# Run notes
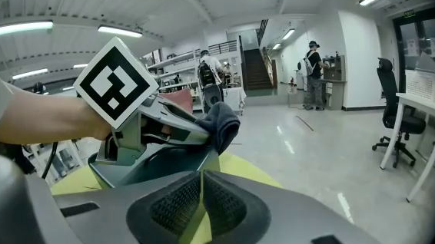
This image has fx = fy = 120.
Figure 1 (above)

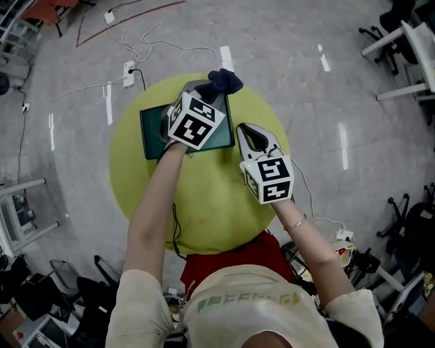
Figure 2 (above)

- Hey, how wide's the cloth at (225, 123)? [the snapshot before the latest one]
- around 2.3 inches
